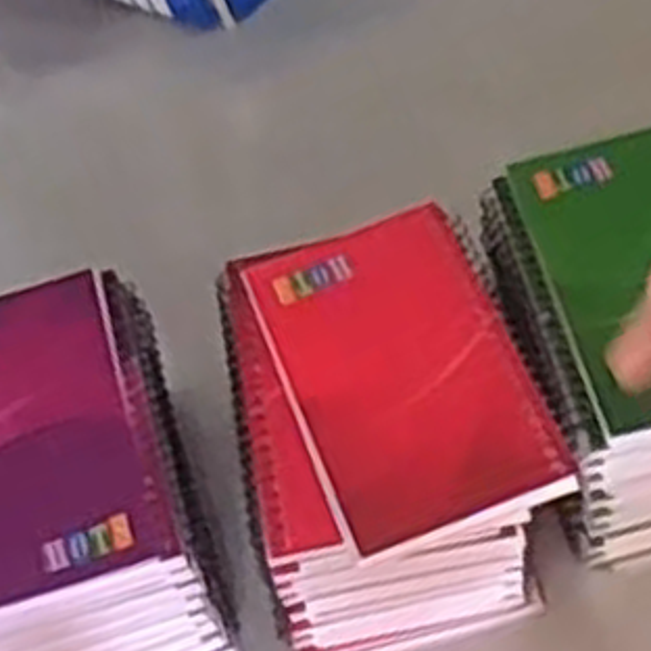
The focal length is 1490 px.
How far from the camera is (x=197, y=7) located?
0.75 meters

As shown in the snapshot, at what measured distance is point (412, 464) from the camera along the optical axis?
50.9 cm

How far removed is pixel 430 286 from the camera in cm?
54.6

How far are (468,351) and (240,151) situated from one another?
22.0 centimetres

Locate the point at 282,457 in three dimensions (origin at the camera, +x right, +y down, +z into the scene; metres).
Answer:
(-0.015, 0.046, 0.523)

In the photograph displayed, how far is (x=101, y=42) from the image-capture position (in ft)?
2.46

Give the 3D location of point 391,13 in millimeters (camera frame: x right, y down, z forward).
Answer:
(35, -163, 775)

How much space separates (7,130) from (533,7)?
0.27 meters

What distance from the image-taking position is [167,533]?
52.0cm

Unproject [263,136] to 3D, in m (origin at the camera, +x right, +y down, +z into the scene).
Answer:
(-0.029, -0.090, 0.714)

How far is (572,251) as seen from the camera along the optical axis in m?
0.55

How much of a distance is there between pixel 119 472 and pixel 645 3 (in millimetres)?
378

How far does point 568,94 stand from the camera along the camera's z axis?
2.335 feet

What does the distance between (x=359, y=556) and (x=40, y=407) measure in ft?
0.42

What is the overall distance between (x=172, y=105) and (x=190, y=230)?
0.08m

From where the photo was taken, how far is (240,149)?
0.71 meters

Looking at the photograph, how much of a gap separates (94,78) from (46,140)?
52 millimetres

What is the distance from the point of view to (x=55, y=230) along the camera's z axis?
25.90 inches
